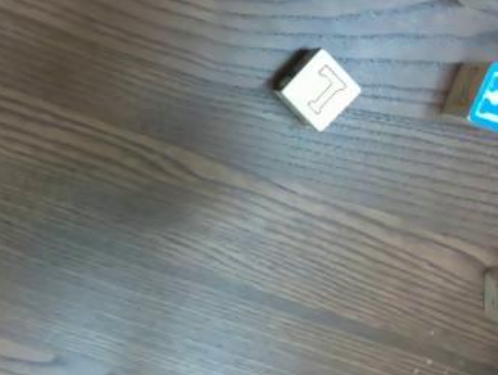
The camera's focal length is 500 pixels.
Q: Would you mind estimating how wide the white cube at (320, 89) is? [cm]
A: 3.1 cm
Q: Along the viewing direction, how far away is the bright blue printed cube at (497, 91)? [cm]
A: 25.1 cm
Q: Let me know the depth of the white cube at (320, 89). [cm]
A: 25.3 cm
